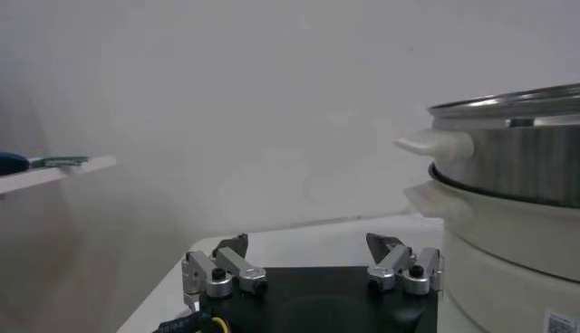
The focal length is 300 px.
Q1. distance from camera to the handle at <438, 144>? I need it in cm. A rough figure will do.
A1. about 27 centimetres

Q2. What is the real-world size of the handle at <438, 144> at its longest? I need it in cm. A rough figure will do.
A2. about 8 centimetres

